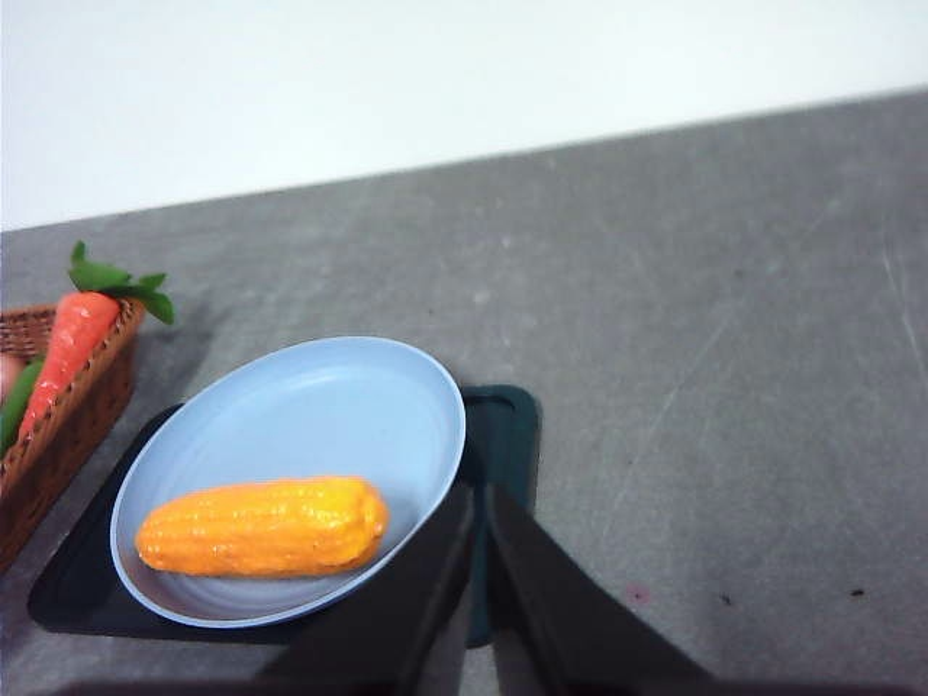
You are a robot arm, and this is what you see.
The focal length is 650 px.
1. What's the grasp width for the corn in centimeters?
Somewhere near 4.4 cm.
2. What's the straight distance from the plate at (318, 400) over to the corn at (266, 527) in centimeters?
Roughly 13.1 cm.
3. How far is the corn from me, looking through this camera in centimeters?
Maybe 30.3 cm.
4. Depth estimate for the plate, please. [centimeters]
Approximately 42.5 cm.
